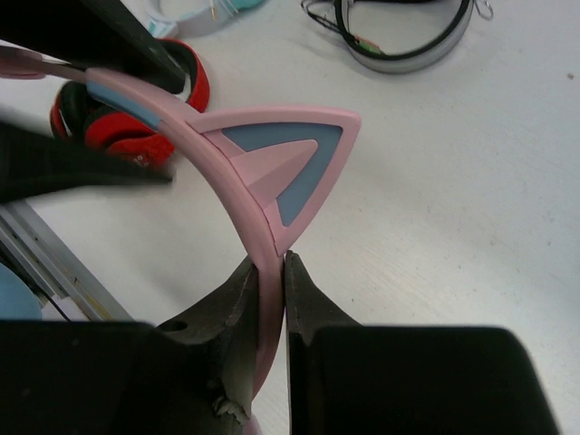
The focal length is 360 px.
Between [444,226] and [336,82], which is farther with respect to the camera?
[336,82]

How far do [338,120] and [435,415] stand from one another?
9.1 cm

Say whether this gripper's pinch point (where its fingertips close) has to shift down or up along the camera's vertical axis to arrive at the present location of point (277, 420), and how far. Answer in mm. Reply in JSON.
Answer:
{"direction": "down", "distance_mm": 165}

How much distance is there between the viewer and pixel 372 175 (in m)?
0.372

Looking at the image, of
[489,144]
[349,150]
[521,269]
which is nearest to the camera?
[349,150]

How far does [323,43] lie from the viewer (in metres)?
0.431

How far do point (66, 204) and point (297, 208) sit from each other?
0.428 metres

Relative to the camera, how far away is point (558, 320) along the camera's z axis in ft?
0.989

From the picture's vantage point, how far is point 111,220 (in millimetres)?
419

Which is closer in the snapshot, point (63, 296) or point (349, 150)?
point (349, 150)

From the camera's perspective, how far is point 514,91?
14.43 inches

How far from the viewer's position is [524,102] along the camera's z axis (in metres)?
0.361

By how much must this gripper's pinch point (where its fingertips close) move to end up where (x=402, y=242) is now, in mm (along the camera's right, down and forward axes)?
(116, 3, 197)

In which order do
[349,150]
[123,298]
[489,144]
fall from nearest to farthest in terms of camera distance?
[349,150] → [489,144] → [123,298]

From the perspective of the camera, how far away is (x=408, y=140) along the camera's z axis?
0.375 metres

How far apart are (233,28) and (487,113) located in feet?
1.082

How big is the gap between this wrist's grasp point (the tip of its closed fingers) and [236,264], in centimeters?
23.0

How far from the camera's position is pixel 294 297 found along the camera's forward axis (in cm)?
9.5

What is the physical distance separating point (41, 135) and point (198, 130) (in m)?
0.041

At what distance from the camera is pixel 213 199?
0.400 meters

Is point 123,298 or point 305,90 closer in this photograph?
point 123,298

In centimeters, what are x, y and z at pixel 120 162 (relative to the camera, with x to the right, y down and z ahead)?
(-5.0, -1.8, 10.4)

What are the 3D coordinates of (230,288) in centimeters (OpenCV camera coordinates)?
(-1.7, 1.9, 10.3)

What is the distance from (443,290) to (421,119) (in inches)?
7.13

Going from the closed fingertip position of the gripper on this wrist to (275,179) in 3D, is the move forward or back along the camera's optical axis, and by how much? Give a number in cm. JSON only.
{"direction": "back", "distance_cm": 3.6}

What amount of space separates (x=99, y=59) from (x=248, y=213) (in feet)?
0.225

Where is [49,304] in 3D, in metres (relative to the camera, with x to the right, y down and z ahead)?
(-0.277, 0.094, 0.404)
